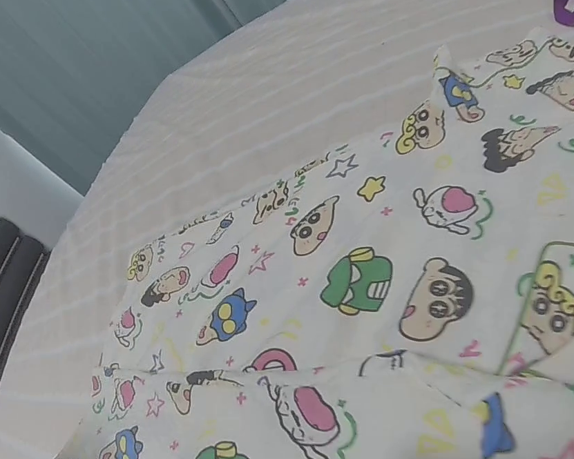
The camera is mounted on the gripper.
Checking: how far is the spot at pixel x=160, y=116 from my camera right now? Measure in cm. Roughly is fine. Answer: Approx. 99 centimeters.
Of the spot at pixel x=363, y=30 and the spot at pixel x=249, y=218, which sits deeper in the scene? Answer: The spot at pixel x=363, y=30.
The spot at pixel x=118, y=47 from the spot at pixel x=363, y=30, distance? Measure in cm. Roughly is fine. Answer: Approx. 154 centimeters.
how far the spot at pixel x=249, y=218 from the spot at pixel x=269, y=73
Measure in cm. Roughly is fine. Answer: Approx. 40 centimeters.
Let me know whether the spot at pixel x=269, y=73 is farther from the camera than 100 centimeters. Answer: No.
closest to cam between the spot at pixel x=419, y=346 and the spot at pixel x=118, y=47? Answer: The spot at pixel x=419, y=346.
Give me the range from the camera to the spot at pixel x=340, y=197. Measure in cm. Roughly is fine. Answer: Approx. 29 centimeters.
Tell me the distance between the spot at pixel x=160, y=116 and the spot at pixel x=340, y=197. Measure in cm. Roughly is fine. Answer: Approx. 85 centimeters.
